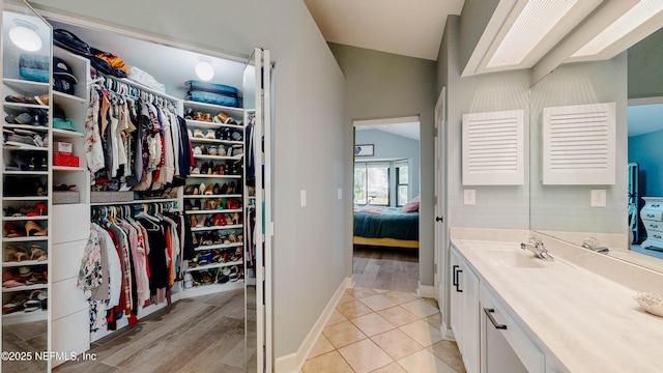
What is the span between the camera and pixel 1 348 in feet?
3.88

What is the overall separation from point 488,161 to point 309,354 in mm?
2059

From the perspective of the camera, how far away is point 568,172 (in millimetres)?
1552

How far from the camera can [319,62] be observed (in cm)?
210

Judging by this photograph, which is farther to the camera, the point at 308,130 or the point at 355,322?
the point at 355,322

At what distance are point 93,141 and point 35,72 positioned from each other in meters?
0.67

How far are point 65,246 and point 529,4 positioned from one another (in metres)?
3.32

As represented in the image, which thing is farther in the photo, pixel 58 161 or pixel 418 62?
pixel 418 62

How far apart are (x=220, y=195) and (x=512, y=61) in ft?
10.3

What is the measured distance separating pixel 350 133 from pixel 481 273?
7.50 feet

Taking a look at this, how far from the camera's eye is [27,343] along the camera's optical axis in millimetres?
1400

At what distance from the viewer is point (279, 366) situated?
62.7 inches

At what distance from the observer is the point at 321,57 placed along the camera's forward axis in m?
2.14

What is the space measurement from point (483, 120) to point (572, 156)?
59 centimetres

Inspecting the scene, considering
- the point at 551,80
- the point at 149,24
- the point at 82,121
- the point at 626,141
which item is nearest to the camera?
the point at 626,141

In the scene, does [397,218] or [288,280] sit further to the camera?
[397,218]

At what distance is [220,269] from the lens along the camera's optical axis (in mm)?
3012

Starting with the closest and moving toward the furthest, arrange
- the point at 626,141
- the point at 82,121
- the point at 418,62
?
1. the point at 626,141
2. the point at 82,121
3. the point at 418,62

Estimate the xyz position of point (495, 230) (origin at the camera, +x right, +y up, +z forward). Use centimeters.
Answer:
(130, -35, 189)

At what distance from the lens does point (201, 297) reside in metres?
2.84

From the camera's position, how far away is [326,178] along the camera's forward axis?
7.77ft

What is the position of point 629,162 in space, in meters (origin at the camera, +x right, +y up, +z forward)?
(1.36, 0.11, 1.09)

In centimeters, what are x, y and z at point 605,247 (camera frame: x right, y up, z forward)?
(142, -31, 123)
